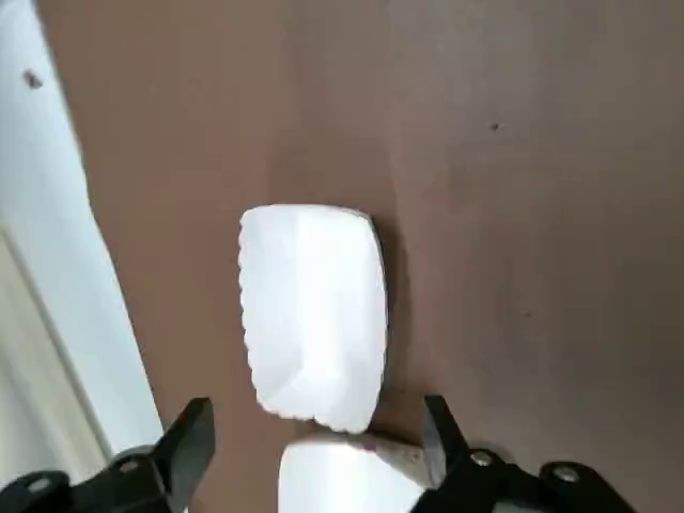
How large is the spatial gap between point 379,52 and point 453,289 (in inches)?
5.33

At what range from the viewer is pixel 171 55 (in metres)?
0.265

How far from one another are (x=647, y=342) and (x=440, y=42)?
184 millimetres

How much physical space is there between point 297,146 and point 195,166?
0.080 m

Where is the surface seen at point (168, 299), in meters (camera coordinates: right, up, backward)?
(-0.136, -0.032, -0.322)

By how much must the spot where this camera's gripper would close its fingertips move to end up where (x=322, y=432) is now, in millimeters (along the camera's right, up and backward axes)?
(-7, -70, -139)

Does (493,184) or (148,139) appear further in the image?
(148,139)

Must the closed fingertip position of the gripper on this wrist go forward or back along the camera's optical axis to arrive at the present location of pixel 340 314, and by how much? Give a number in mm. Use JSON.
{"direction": "forward", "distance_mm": 75}

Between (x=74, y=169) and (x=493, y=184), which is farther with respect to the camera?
(x=74, y=169)

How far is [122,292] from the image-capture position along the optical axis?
344 mm

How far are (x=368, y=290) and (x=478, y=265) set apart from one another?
0.063m

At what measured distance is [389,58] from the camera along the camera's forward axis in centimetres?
21.8

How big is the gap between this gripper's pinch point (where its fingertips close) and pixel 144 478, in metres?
0.071

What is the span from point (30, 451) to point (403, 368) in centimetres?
39.1

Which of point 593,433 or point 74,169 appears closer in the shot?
point 593,433

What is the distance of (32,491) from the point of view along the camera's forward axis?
91 millimetres

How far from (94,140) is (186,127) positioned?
8.9cm

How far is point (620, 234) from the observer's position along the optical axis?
0.655 ft

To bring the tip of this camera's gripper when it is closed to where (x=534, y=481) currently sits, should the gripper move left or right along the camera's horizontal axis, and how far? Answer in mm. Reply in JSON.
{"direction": "right", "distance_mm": 54}

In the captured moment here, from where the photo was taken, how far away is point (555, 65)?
192mm

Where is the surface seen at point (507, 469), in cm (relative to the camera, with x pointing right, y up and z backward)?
(3.8, -5.0, -9.6)

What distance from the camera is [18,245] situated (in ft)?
1.265

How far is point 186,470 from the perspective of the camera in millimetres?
118

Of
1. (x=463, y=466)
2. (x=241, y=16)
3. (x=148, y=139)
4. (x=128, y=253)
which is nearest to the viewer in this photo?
(x=463, y=466)

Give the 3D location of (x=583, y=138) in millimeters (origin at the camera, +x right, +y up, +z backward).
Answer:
(114, 57, -195)

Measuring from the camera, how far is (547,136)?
0.658 ft

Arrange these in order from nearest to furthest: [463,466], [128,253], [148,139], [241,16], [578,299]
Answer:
[463,466], [578,299], [241,16], [148,139], [128,253]
